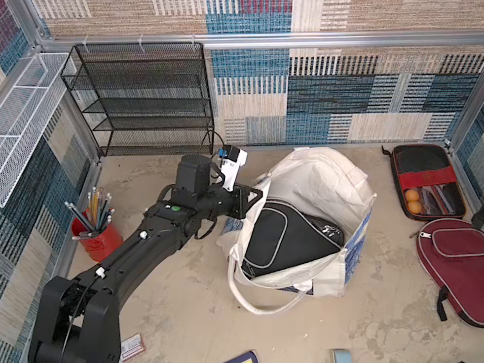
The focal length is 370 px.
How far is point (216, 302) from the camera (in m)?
0.912
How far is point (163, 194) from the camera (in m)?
0.691
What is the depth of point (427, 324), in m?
0.869
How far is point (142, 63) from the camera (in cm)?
102.7
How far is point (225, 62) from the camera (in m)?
1.031
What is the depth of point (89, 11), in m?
0.900
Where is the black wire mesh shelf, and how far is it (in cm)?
(131, 100), 111.3 cm
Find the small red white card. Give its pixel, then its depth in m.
(137, 346), 0.835 m
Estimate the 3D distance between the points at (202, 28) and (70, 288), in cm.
71.9
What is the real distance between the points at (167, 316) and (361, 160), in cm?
74.2
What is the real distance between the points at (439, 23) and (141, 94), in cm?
83.5
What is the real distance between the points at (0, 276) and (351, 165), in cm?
81.1
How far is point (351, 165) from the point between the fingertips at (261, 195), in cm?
21.5
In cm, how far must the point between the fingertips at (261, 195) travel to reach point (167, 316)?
36.5
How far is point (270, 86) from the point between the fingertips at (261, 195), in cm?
39.8
